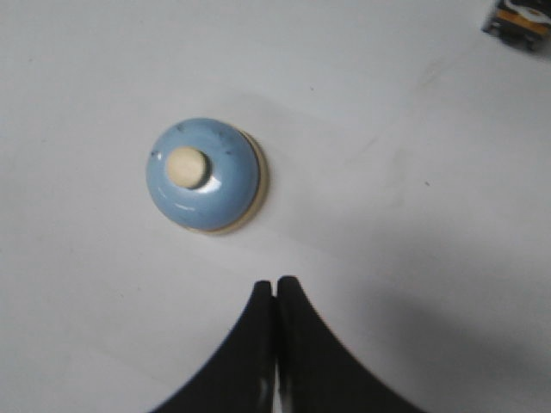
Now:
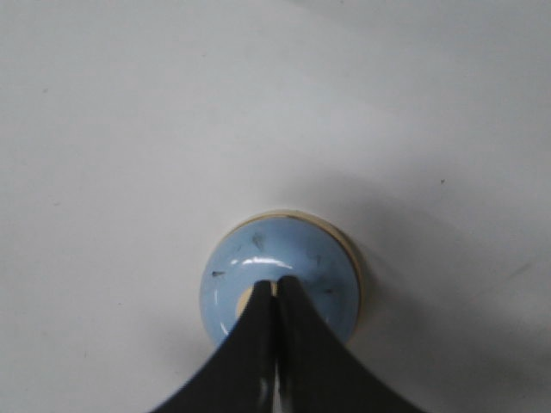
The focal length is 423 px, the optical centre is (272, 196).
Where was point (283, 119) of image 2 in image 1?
[200, 61]
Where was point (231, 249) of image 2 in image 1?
[163, 137]
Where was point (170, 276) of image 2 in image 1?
[130, 181]
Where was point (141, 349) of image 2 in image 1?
[114, 236]
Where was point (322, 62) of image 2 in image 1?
[223, 20]
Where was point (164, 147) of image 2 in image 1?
[119, 91]
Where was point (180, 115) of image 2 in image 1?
[128, 67]
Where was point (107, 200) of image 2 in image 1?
[81, 133]
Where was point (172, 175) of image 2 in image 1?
[126, 110]
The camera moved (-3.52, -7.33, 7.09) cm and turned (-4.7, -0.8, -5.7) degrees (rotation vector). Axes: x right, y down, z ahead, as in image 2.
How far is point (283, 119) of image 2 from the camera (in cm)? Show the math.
Same point in image 1: (200, 61)
Lens distortion: small
Without the rotation = (200, 61) rotated by (4.7, 0.8, 5.7) degrees = (220, 16)
Parallax in y = 16 − 119 = -103 px
Pixels from centre = 16 − 196 = -180 px
Depth = (focal length × move down − pixels from centre × move ahead) / parallax = (423 × (-7.33) − (-180) × 7.09) / (-103) = (-3100.59 − (-1276.2)) / (-103) = -1824.39 / (-103) = 17.7 cm
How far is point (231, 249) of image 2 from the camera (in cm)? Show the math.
Same point in image 1: (163, 137)
Lens distortion: small
Without the rotation = (163, 137) rotated by (4.7, 0.8, 5.7) degrees = (176, 91)
Parallax in y = 91 − 249 = -158 px
Pixels from centre = 91 − 196 = -105 px
Depth = (focal length × move down − pixels from centre × move ahead) / parallax = (423 × (-7.33) − (-105) × 7.09) / (-158) = (-3100.59 − (-744.45)) / (-158) = -2356.14 / (-158) = 14.9 cm
